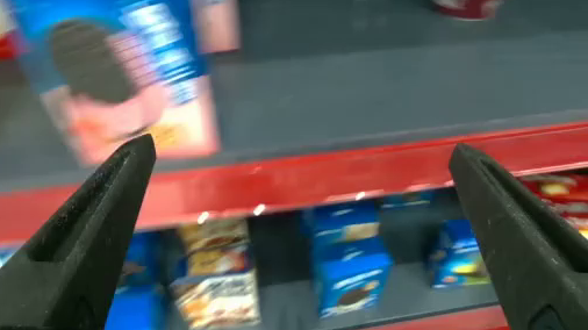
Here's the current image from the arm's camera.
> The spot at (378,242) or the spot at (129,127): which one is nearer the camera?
spot at (129,127)
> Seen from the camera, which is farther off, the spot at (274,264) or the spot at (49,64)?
spot at (274,264)
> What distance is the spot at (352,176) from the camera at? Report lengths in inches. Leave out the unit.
11.7
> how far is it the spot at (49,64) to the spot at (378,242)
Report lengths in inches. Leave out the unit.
17.8
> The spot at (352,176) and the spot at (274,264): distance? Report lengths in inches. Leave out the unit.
15.3
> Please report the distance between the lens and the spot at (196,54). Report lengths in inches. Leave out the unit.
9.0
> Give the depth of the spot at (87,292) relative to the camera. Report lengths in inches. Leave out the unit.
3.1
